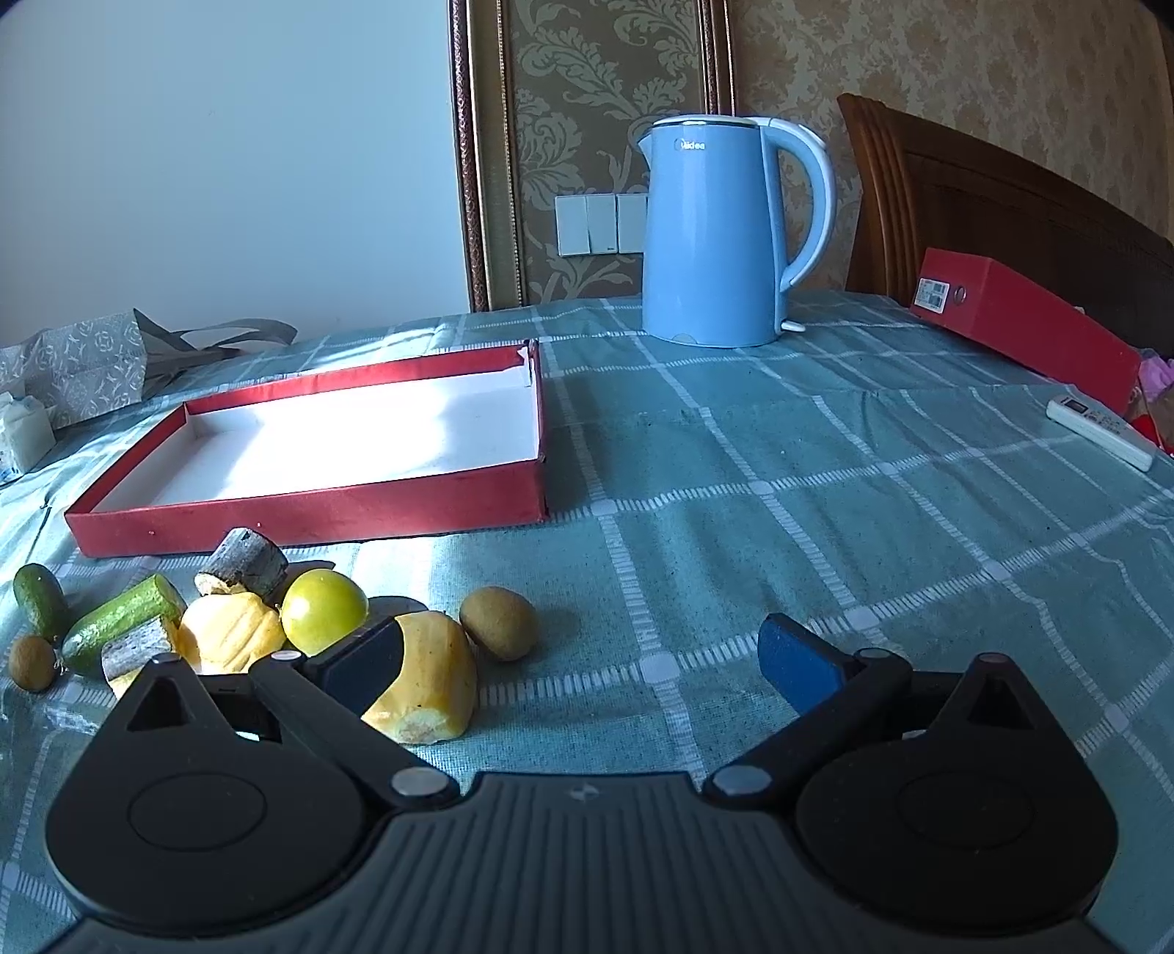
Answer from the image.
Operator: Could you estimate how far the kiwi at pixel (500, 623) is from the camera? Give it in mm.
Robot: 190 millimetres.
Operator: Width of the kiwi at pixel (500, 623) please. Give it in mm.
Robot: 31 millimetres.
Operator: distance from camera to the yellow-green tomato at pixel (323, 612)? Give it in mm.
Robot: 186 millimetres.
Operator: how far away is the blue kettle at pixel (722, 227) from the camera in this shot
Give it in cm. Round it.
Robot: 47 centimetres.
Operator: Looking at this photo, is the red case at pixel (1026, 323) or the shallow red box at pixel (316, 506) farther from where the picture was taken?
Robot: The red case.
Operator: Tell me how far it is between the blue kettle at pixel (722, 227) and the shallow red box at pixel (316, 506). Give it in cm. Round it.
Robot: 43 centimetres.
